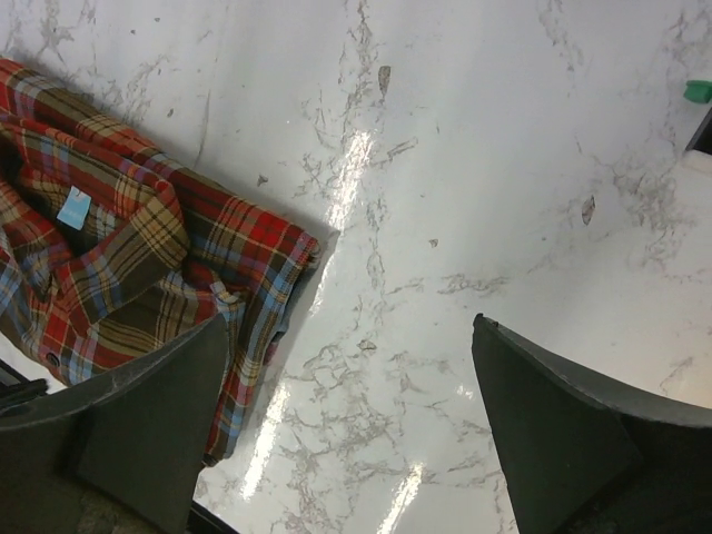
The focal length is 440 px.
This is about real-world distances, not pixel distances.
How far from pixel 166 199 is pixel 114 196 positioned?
0.043m

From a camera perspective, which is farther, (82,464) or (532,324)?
(532,324)

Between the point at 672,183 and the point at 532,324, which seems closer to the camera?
the point at 672,183

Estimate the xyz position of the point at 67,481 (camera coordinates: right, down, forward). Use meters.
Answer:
(-0.044, 0.033, 0.066)

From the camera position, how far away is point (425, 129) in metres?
0.239

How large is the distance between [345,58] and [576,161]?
0.450 feet

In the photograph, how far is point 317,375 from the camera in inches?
12.01

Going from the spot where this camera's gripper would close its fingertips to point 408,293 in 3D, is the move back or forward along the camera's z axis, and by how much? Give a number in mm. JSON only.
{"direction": "forward", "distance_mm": 116}

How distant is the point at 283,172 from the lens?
278mm

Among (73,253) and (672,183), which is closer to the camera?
(672,183)

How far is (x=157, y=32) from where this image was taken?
0.946 feet

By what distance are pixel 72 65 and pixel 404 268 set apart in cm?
29.2

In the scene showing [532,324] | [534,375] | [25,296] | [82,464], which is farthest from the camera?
[25,296]

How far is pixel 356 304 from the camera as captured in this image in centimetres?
28.0

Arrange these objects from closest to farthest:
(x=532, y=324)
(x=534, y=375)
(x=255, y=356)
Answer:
(x=534, y=375) < (x=532, y=324) < (x=255, y=356)

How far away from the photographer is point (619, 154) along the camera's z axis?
20.8cm

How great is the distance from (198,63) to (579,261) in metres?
0.261

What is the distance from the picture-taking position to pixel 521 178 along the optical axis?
0.227 m

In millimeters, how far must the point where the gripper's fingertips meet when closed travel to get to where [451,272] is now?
120

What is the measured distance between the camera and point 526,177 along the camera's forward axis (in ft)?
0.742

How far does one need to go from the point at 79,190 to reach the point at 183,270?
92 mm

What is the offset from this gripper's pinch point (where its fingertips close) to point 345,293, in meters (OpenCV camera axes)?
(-0.003, -0.004, 0.133)

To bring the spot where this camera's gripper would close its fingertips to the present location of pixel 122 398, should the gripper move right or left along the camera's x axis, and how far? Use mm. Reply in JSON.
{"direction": "left", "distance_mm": 42}

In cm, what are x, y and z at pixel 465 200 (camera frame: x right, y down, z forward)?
(6.2, -3.7, 24.0)

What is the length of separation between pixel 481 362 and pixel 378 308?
0.450 feet

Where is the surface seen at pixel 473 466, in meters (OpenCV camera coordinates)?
(0.077, 0.127, 0.277)

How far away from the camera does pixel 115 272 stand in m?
0.280
